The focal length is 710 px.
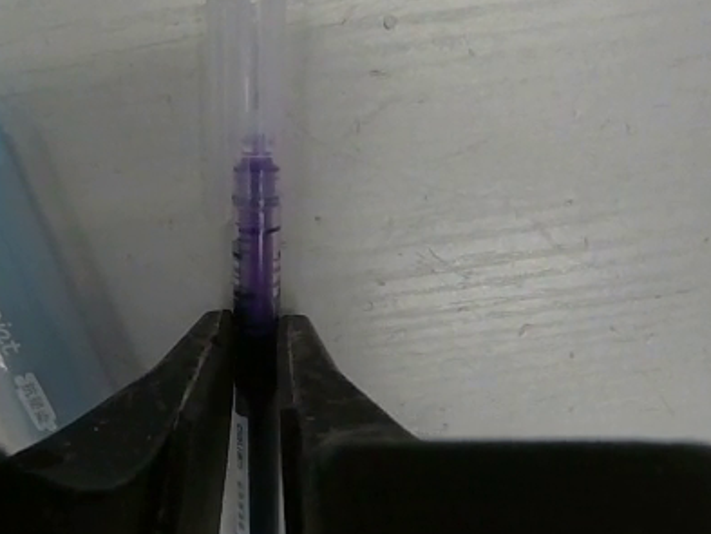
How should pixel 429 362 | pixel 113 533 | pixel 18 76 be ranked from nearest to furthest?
pixel 113 533, pixel 18 76, pixel 429 362

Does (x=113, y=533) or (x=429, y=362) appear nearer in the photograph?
(x=113, y=533)

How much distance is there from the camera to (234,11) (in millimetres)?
134

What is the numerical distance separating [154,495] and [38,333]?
81 mm

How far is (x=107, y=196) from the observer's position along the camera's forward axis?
0.140 meters

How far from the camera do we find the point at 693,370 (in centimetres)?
16.5

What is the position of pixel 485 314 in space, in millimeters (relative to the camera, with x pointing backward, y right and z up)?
(-156, 27, -10)

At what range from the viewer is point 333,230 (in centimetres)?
14.7

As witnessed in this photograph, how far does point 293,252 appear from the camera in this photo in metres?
0.147

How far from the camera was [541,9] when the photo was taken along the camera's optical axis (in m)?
0.141

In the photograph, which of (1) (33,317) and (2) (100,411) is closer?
(2) (100,411)

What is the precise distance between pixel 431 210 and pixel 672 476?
115 mm

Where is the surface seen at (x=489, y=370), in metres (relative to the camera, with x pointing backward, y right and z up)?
(-0.159, 0.029, -0.022)

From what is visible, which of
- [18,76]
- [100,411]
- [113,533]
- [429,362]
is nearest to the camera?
[113,533]

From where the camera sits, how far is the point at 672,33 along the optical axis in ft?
0.476

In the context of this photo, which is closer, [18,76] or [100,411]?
[100,411]

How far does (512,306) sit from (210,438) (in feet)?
0.250

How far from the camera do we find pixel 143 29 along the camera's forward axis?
0.133 meters

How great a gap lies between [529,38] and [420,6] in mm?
22

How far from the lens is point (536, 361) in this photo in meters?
0.160

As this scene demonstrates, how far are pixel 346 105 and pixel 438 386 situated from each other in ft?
0.209

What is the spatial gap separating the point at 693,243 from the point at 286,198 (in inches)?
3.40

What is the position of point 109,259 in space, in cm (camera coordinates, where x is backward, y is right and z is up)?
(-14.3, -5.1, 0.1)
